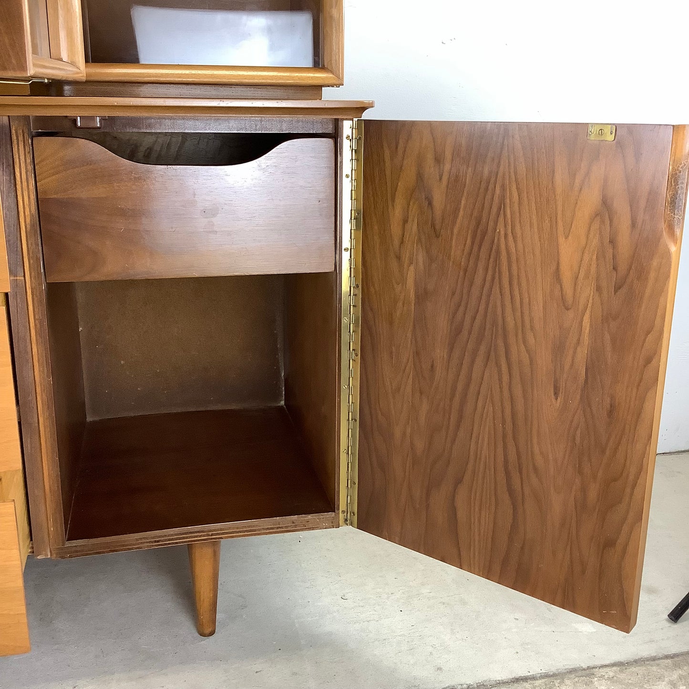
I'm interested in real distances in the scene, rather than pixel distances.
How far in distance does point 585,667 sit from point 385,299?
63 cm

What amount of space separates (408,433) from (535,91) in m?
0.89

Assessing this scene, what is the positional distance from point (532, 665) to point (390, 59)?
1.11 meters

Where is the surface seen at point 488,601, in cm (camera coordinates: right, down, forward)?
(24, 44, 121)

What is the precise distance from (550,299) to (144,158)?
79cm

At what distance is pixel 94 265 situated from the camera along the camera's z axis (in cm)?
85

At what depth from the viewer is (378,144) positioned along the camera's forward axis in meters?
0.89

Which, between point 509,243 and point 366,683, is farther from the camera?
point 366,683

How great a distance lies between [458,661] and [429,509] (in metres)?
0.27

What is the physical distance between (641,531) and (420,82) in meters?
0.99

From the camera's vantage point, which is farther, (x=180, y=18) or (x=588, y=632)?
(x=588, y=632)

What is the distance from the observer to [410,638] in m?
1.11

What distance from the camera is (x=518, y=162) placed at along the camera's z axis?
2.60 feet

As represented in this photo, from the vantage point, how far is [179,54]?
35.2 inches

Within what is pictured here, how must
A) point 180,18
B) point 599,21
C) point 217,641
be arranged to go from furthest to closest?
point 599,21 > point 217,641 > point 180,18

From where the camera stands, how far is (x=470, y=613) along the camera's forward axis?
46.1 inches

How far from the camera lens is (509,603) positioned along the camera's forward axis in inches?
47.3

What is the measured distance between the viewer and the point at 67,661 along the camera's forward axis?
104 centimetres

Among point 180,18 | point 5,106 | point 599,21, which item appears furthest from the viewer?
point 599,21

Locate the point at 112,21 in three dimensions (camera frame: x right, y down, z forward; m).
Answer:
(-0.29, -0.40, 0.89)

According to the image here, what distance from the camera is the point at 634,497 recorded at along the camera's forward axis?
80 cm

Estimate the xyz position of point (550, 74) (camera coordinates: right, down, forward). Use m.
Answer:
(0.43, -0.56, 1.48)
